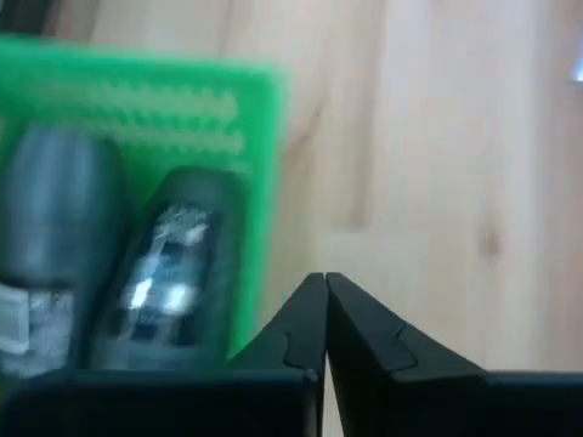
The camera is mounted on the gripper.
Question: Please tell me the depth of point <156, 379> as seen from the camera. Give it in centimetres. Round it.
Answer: Around 3 centimetres.

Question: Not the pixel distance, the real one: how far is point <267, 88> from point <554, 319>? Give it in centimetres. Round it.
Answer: Approximately 15 centimetres.

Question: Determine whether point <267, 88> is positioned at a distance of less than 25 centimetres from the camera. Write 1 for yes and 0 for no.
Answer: 1

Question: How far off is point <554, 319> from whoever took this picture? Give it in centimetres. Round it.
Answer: It's roughly 16 centimetres from the lens.

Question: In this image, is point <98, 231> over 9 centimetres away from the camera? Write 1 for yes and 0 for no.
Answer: 1

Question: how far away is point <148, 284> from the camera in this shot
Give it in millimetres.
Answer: Around 125 millimetres.

